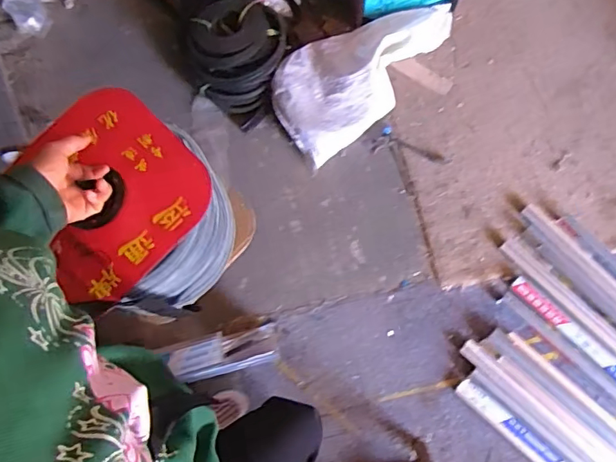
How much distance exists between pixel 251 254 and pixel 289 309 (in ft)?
0.710

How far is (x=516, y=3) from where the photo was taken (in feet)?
6.039

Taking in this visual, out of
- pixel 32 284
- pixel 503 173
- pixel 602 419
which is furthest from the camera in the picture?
pixel 503 173

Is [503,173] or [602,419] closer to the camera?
[602,419]

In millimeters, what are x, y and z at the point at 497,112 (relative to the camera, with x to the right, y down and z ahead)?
(674, -422, 1727)

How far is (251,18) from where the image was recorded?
1703mm

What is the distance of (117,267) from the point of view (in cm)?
66.0

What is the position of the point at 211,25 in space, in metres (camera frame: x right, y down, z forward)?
(-0.320, -0.685, 1.662)

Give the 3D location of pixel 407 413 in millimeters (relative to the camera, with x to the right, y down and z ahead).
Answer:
(294, 537, 1440)

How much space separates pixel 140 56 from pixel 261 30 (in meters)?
0.493

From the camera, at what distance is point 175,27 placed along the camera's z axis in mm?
1812

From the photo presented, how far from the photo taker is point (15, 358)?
0.822 ft

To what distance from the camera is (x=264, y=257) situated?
5.195ft

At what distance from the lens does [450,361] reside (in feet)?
4.816

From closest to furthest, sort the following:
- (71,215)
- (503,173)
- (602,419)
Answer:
(71,215) < (602,419) < (503,173)

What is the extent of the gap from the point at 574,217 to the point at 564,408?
594 mm

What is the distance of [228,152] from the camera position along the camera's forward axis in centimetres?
173.9

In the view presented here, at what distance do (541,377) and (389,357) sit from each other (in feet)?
1.521

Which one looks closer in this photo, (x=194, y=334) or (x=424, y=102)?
(x=194, y=334)

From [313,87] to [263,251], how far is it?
0.575 m

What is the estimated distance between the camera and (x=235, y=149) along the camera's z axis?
1.737 m

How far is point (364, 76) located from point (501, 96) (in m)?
0.523
